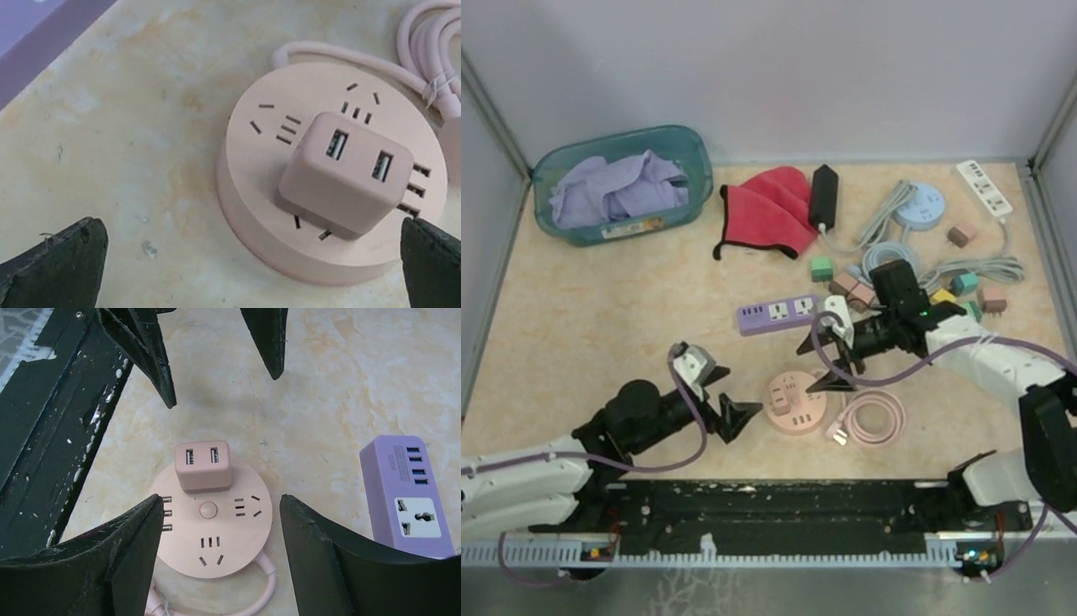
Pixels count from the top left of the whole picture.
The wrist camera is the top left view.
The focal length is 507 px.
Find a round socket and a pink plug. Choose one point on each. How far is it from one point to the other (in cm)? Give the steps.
Round socket: at (262, 165), depth ~ 22.5 cm
Pink plug: at (338, 173), depth ~ 17.7 cm
Gap in the image plane ~ 2.6 cm
Depth gap = 22.5 - 17.7 = 4.8 cm
Total distance = sqrt(gap in the image plane**2 + depth gap**2) = sqrt(2.6**2 + 4.8**2) = 5.5 cm
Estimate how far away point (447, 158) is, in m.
0.272
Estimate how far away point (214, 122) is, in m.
0.265
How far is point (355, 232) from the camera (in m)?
0.203
